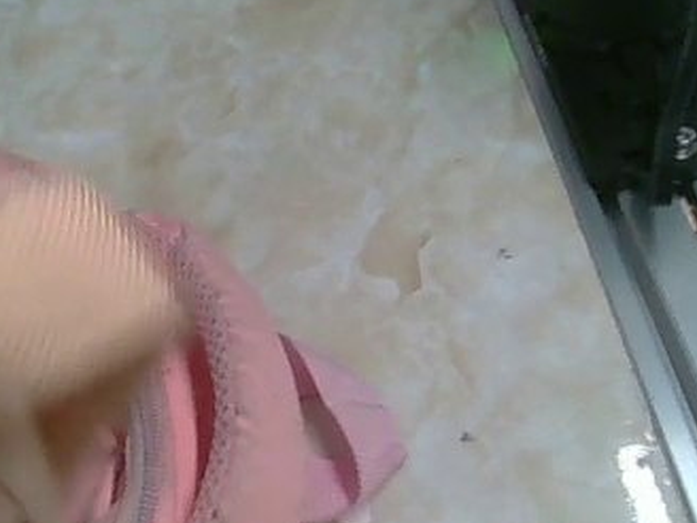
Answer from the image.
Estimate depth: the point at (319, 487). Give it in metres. 0.267
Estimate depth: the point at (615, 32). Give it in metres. 0.374
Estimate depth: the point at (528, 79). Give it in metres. 0.397
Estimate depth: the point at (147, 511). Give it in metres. 0.205
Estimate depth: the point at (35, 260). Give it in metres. 0.090
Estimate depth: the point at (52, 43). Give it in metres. 0.461
